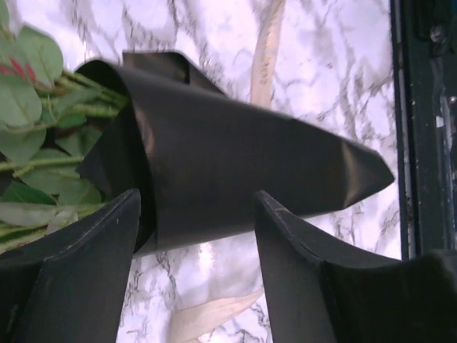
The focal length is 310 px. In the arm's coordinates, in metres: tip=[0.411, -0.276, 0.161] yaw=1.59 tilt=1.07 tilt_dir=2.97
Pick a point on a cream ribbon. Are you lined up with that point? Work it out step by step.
Cream ribbon: at (192, 323)
Going straight down, the gripper lands at: (169, 200)
Error right in the picture ≈ 0.040 m
Error up in the picture ≈ -0.110 m
Picture right, in the arm's axes = (cos(yaw), sin(yaw)) = (cos(1.59), sin(1.59)) = (-0.019, 1.000)
Picture up, in the arm's axes = (-sin(yaw), cos(yaw)) = (-1.000, -0.019)
Move = error right × picture right + error up × picture up = 0.040 × (-0.019, 1.000) + (-0.110) × (-1.000, -0.019) = (0.109, 0.042) m
Goal = tip + move = (0.411, -0.276) + (0.109, 0.042) = (0.520, -0.234) m
Distance to move = √(0.109² + 0.042²) = 0.117 m
Lined up (within 0.02 m)? 0.117 ≥ 0.02, so no
